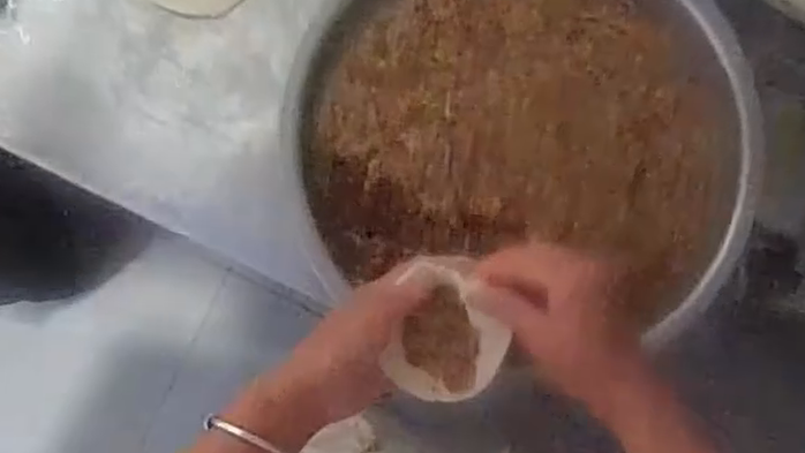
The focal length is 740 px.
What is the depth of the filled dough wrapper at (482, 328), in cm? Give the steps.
Edge pixels: (447, 257), (447, 403)
Actual size ≈ 10.1 cm
Apparent size = 403 − 257 = 146 px
Distance from the camera = focal length × actual size / apparent size = 740 × 10.1 / 146 = 51.2 cm
